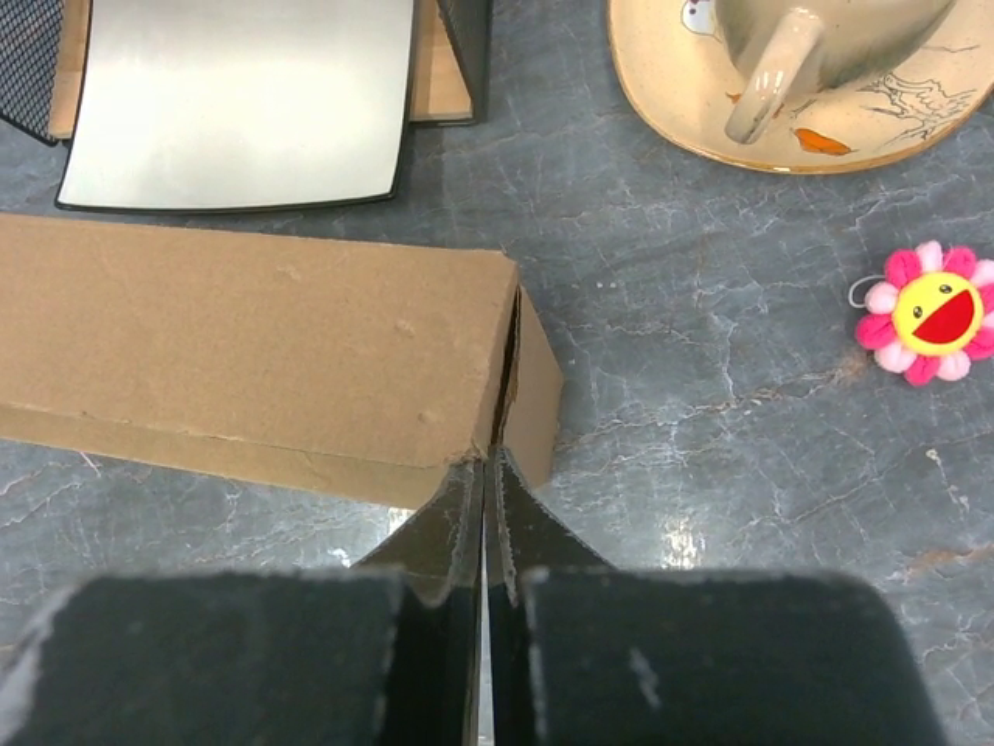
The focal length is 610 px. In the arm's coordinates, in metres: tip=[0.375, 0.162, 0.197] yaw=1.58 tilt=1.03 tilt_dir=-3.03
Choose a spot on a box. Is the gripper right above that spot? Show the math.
Box: at (250, 348)
Spot straight below the gripper: (547, 465)
Error right in the image ~ -0.066 m
Error up in the image ~ 0.031 m
Image right, in the arm's axes = (cos(yaw), sin(yaw)) = (cos(1.58), sin(1.58)) = (-0.009, 1.000)
Image up, in the arm's axes = (-sin(yaw), cos(yaw)) = (-1.000, -0.009)
Move = error right * image right + error up * image up = -0.066 * (-0.009, 1.000) + 0.031 * (-1.000, -0.009) = (-0.030, -0.066) m
New position = tip + move = (0.375, 0.162) + (-0.030, -0.066) = (0.345, 0.096) m
Distance to move = sqrt((-0.030)**2 + (-0.066)**2) = 0.072 m
Lined up (within 0.02 m)? 0.072 >= 0.02, so no
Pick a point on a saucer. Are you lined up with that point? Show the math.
Saucer: at (881, 128)
Spot straight below the gripper: (547, 465)
Error right in the image ~ 0.172 m
Error up in the image ~ 0.165 m
Image right, in the arm's axes = (cos(yaw), sin(yaw)) = (cos(1.58), sin(1.58)) = (-0.009, 1.000)
Image up, in the arm's axes = (-sin(yaw), cos(yaw)) = (-1.000, -0.009)
Move = error right * image right + error up * image up = 0.172 * (-0.009, 1.000) + 0.165 * (-1.000, -0.009) = (-0.167, 0.171) m
New position = tip + move = (0.375, 0.162) + (-0.167, 0.171) = (0.208, 0.333) m
Distance to move = sqrt((-0.167)**2 + 0.171**2) = 0.239 m
Lined up (within 0.02 m)? 0.239 >= 0.02, so no
